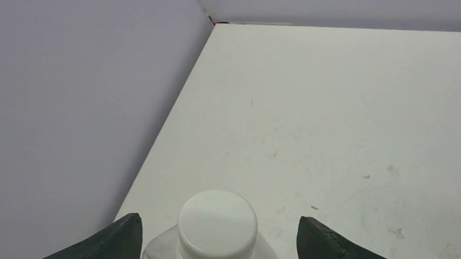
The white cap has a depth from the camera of 7 inches.
